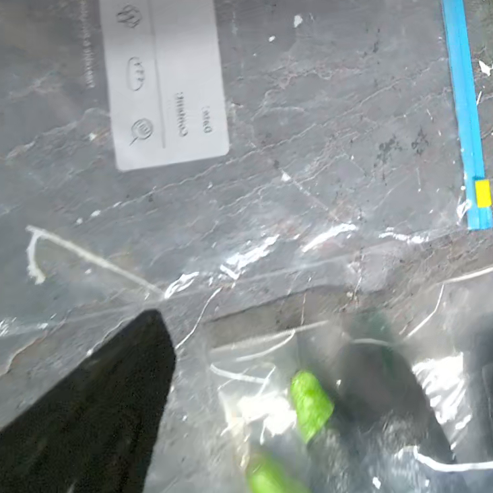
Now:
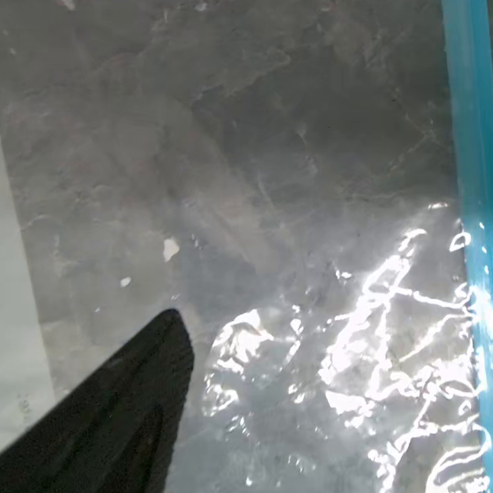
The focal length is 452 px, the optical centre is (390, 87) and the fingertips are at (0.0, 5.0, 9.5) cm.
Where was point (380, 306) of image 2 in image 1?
[404, 52]
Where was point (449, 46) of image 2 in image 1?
out of view
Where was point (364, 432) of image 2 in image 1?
[398, 124]
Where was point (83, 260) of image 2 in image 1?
[248, 26]
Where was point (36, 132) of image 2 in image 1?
out of view
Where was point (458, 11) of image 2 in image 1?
out of view
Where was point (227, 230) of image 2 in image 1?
[328, 11]
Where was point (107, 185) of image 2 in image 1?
out of view
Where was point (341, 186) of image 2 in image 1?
out of view
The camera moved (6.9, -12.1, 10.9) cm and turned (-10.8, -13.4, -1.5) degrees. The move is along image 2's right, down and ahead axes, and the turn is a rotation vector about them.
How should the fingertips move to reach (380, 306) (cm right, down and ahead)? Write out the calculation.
Same point in image 1: (404, 52)
Lens distortion: small
Without the rotation = (404, 52) rotated by (10.8, 13.4, 1.5) degrees = (517, -38)
Disparity in y = -38 - 306 = -344 px
Pixels from centre = -38 - 87 = -125 px
Depth = (focal length * move down - pixels from centre * move ahead) / disparity = (452 * (-12.1) - (-125) * 10.9) / (-344) = (-5469.2 - (-1362.5)) / (-344) = -4106.7 / (-344) = 11.9 cm
Right of the camera ≈ -0.3 cm
Down from the camera ≈ 5.4 cm
Offset = (right, down, depth) - fingertips = (-0.3, 5.4, 11.9) - (0.0, 5.0, 9.5) = (-0.3, 0.4, 2.4) cm
Between the fingers? no
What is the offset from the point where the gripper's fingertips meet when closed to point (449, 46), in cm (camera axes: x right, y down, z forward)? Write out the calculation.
Same point in image 1: out of view, so can't triangulate
Depth ≈ 11.7 cm
Right of the camera = (x - centre x) * depth / focal length = (449 - 390) * 11.7 / 452 = 1.5 cm
Down from the camera = (y - centre y) * depth / focal length = (46 - 87) * 11.7 / 452 = -1.1 cm
Offset = (right, down, depth) - fingertips = (1.5, -1.1, 11.7) - (0.0, 5.0, 9.5) = (1.5, -6.1, 2.2) cm
Between the fingers? no
